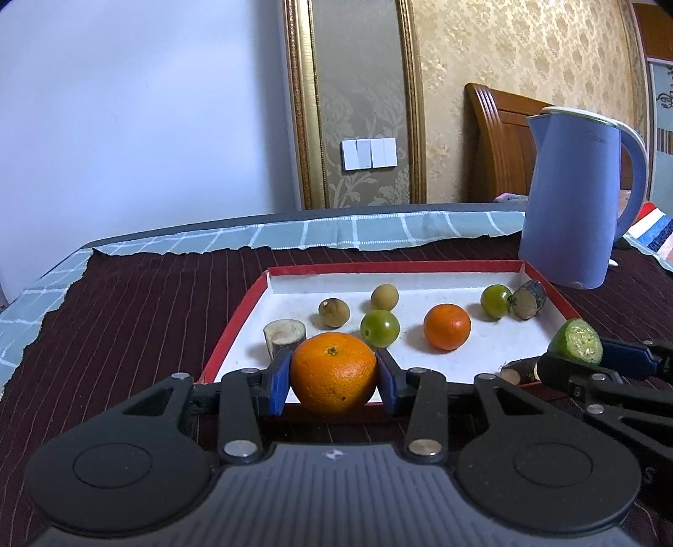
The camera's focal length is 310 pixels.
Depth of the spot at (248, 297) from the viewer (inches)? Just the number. 12.1
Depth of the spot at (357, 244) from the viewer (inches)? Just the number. 19.8
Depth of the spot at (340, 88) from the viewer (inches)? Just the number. 30.5
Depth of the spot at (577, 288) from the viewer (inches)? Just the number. 12.8
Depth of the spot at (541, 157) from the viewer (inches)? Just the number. 12.9
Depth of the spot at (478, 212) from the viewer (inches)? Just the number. 22.8
